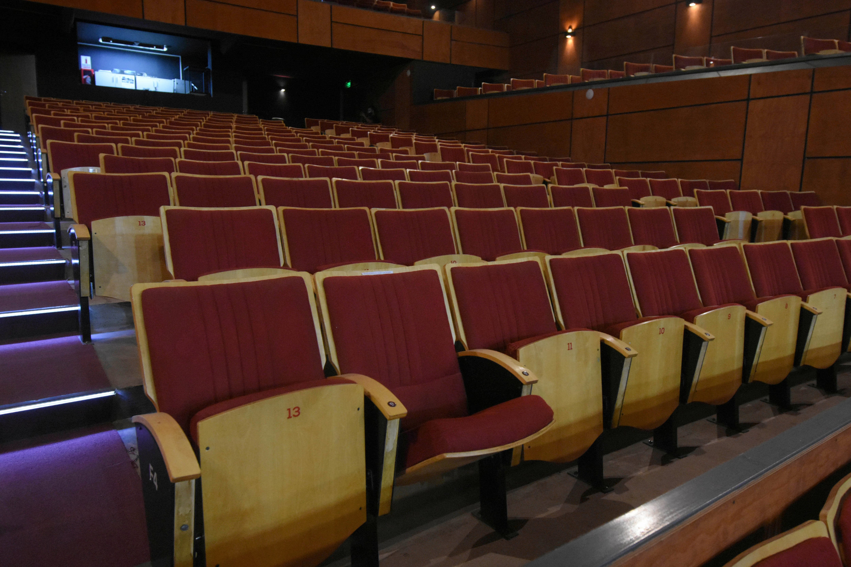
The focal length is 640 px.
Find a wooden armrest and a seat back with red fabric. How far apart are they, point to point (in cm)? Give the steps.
Wooden armrest: at (504, 363), depth ~ 197.3 cm
Seat back with red fabric: at (229, 341), depth ~ 172.8 cm
Difference across the image ~ 77.4 cm
Depth difference = 197.3 - 172.8 = 24.5 cm
Distance = sqrt(difference across the image**2 + depth difference**2) = sqrt(77.4**2 + 24.5**2) = 81.2 cm
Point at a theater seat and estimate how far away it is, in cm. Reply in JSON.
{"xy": [428, 386], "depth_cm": 200.3}
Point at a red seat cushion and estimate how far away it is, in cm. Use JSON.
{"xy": [255, 398], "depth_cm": 152.9}
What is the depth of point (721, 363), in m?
2.667
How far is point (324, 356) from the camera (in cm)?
190.3
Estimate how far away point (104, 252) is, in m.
2.719
